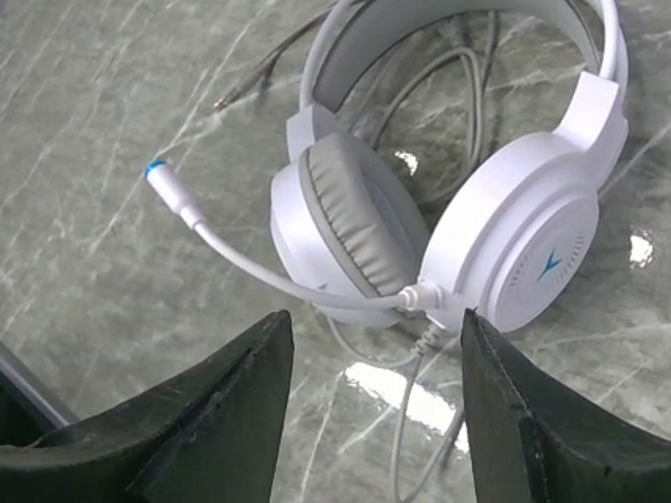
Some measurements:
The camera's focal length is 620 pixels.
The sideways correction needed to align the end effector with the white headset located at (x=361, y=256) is one centimetre to the left.
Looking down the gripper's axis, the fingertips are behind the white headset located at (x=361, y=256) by nine centimetres.
